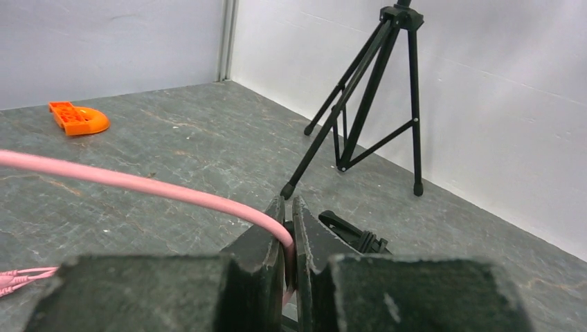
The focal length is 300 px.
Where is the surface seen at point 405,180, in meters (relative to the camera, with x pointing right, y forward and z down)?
(0.237, 0.624, 0.028)

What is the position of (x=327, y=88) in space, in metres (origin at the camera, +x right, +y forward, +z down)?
(0.091, 0.759, -0.198)

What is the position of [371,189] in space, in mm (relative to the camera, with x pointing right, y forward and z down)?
(150, 566, 42)

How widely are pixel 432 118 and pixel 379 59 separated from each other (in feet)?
0.79

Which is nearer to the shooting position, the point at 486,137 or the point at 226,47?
the point at 486,137

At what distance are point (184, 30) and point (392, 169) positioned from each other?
64.3 centimetres

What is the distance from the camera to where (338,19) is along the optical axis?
691 millimetres

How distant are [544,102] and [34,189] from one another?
796mm

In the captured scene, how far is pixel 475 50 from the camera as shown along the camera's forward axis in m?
0.55

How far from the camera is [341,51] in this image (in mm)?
709

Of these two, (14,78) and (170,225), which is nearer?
(170,225)

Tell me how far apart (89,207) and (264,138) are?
1.134 ft

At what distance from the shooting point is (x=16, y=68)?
0.57 metres

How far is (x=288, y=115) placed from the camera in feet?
2.54

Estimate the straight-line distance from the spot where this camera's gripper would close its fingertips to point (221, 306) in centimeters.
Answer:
11.5

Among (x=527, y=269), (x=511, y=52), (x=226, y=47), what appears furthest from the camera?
(x=226, y=47)

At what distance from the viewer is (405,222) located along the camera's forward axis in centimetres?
50.1

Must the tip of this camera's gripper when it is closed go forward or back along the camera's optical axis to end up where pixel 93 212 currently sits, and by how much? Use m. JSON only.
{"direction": "forward", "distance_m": 0.224}

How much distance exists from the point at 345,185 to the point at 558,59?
0.41m

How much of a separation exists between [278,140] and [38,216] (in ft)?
1.37

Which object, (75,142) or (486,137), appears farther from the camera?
(486,137)

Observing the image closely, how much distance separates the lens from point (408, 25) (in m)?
0.42

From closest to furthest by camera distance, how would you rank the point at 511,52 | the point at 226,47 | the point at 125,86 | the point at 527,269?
the point at 527,269 < the point at 511,52 < the point at 125,86 < the point at 226,47

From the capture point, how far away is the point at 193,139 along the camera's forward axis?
0.57 meters

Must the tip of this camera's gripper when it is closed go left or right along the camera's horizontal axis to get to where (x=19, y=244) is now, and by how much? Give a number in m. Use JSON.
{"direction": "left", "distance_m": 0.289}

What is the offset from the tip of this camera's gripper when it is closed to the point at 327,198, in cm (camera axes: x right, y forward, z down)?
(6.2, 35.7, 3.7)

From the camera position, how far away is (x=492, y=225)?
1.814 feet
